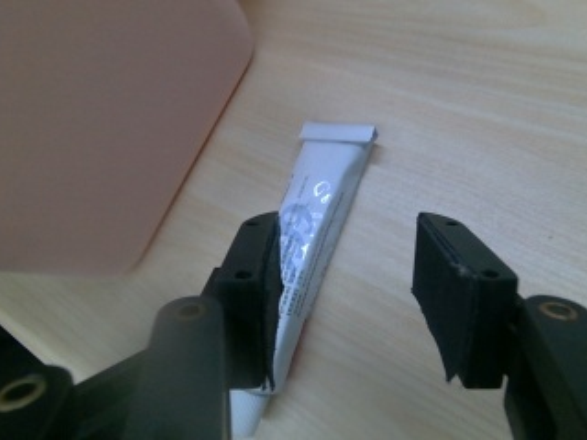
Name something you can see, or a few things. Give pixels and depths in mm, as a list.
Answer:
- tube (320, 220): 160 mm

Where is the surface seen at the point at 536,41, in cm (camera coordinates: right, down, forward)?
(10.0, -7.4, 15.8)

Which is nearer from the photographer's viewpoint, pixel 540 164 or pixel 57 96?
pixel 57 96

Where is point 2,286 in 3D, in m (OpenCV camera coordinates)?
(-0.159, 0.037, 0.226)

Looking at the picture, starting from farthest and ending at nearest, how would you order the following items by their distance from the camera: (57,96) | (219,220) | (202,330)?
(219,220)
(57,96)
(202,330)

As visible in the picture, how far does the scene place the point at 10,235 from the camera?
134 mm

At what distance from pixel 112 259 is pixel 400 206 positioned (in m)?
0.13

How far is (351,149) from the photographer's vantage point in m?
0.17

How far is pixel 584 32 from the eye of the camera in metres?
0.15

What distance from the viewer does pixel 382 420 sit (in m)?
0.15

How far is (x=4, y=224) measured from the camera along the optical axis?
0.13 meters

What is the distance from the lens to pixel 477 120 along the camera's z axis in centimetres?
16.0

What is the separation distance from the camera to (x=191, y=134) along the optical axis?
0.19 m

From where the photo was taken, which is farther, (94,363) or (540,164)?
(94,363)

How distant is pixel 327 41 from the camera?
19.1 centimetres

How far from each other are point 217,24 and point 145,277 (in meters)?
0.12

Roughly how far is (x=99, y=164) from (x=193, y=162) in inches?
2.07

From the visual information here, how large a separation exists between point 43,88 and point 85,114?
0.02m
